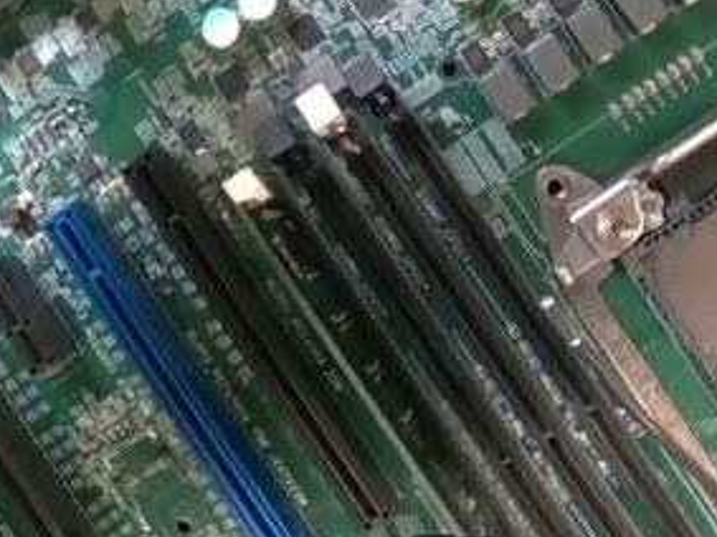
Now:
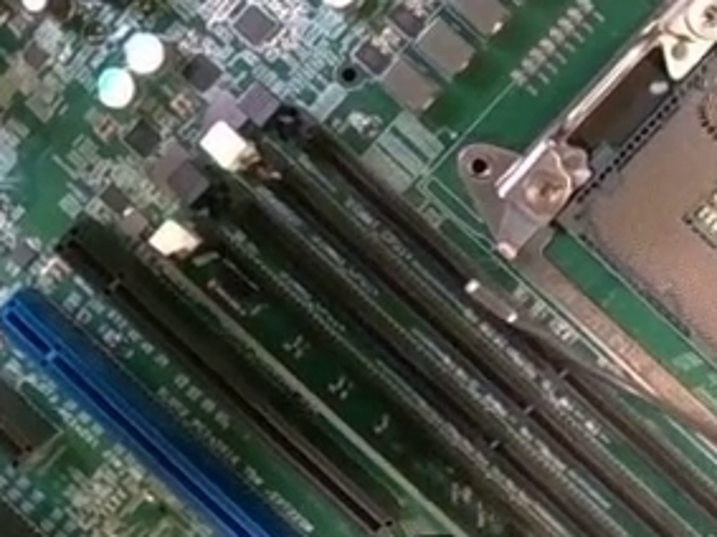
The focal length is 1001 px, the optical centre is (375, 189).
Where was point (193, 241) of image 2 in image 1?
[265, 195]
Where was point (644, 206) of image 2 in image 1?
[708, 264]
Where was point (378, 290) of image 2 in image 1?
[429, 285]
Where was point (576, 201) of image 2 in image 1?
[643, 244]
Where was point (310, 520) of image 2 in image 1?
[306, 494]
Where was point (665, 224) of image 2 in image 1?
out of view
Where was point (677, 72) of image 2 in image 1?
out of view
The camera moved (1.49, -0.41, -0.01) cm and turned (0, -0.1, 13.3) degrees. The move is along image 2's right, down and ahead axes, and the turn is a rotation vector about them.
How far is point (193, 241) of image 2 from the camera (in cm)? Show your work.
Same point in image 1: (265, 195)
Lens distortion: small
Corrected for the turn = (265, 195) rotated by (0, 0.1, -13.3) degrees = (271, 220)
Parallax in x = 271 − 193 = 78 px
Pixels from centre = 271 − 375 = -104 px
Depth = (focal length × move right − pixels from centre × move ahead) / parallax = (1001 × 1.49 − (-104) × (-0.01)) / 78 = (1491.49 − 1.04) / 78 = 1490.45 / 78 = 19.1 cm
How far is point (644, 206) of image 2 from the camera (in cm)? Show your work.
Same point in image 1: (708, 264)
Lens distortion: small
Corrected for the turn = (708, 264) rotated by (0, 0.1, -13.3) degrees = (718, 185)
Parallax in x = 718 − 644 = 74 px
Pixels from centre = 718 − 375 = 343 px
Depth = (focal length × move right − pixels from centre × move ahead) / parallax = (1001 × 1.49 − 343 × (-0.01)) / 74 = (1491.49 − (-3.43)) / 74 = 1494.92 / 74 = 20.2 cm
